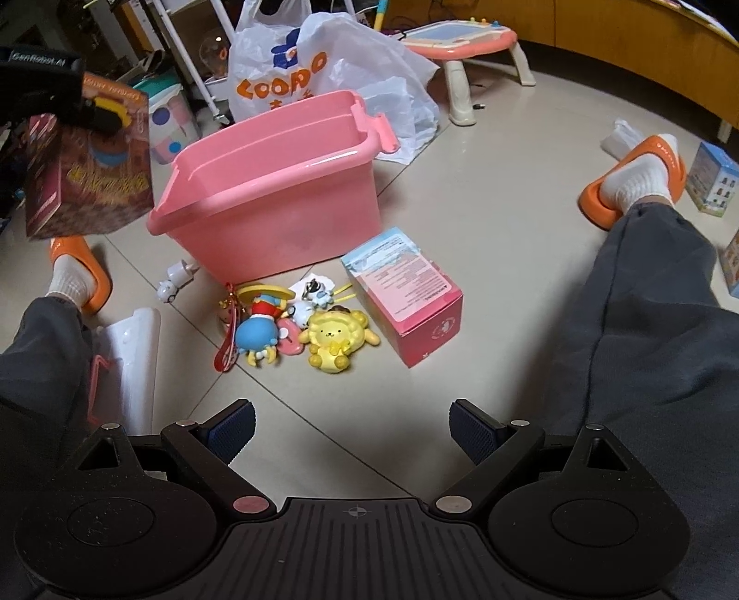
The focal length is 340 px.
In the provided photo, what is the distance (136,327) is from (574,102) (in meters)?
0.987

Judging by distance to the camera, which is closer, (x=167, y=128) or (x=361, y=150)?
(x=361, y=150)

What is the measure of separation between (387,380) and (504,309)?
15.0 centimetres

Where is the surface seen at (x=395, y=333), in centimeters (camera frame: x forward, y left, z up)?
(30.0, -3.7, -1.0)

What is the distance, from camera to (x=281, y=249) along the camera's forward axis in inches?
16.08

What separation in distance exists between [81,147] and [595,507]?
270 millimetres

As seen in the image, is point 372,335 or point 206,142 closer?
point 372,335

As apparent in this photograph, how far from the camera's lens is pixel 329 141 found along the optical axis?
440 millimetres

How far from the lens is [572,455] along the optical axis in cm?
6.6

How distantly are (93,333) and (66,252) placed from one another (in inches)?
7.61

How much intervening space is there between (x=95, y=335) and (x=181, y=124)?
0.613 meters

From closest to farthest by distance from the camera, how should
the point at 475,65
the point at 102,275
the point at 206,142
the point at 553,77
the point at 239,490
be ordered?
the point at 239,490, the point at 206,142, the point at 102,275, the point at 553,77, the point at 475,65

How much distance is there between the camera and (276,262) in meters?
0.430

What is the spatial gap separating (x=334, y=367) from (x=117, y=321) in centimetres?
43.1

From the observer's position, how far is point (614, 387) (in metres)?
0.131

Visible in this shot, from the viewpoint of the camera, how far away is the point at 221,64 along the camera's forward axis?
65.2 centimetres

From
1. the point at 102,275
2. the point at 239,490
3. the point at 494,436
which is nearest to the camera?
the point at 239,490

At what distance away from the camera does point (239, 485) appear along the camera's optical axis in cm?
6.3

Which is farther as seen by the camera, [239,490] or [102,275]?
[102,275]

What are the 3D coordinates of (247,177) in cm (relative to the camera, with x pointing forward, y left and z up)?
(47.0, 15.8, 21.7)

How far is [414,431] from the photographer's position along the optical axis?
0.312 m

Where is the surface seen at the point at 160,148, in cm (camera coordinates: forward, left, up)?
(75.6, 52.9, 47.7)

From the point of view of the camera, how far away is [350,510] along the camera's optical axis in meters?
0.056
